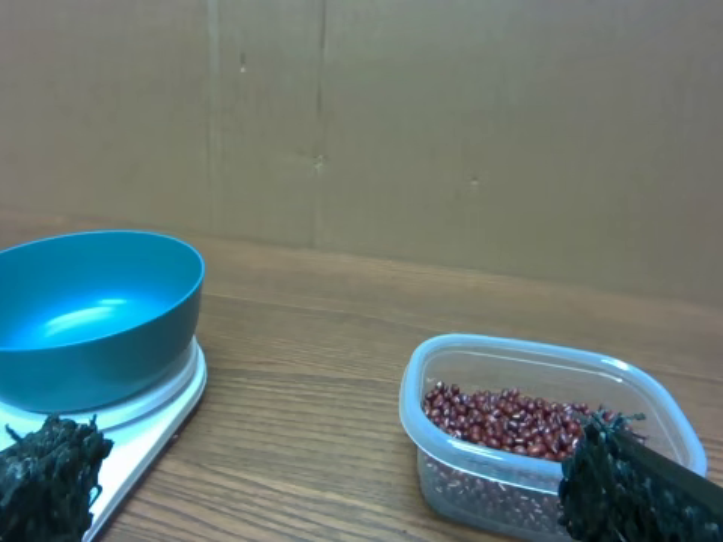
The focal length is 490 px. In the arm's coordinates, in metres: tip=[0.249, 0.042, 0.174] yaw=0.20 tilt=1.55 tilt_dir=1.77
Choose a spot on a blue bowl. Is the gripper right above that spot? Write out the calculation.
Blue bowl: at (61, 321)
Spot straight below the gripper: below the image
Gap right in the image ≈ -0.214 m
Gap up in the image ≈ 0.254 m
Image right, in the arm's axes = (cos(yaw), sin(yaw)) = (cos(0.20), sin(0.20)) = (0.980, 0.199)
Image up, in the arm's axes = (-sin(yaw), cos(yaw)) = (-0.199, 0.980)
Move = gap right · image right + gap up · image up = -0.214 · (0.980, 0.199) + 0.254 · (-0.199, 0.980) = (-0.260, 0.206) m
Goal = tip + move = (0.249, 0.042) + (-0.260, 0.206) = (-0.011, 0.248) m
Distance to move = √((-0.260)² + 0.206²) = 0.332 m
Lined up (within 0.02 m)? 0.332 ≥ 0.02, so no
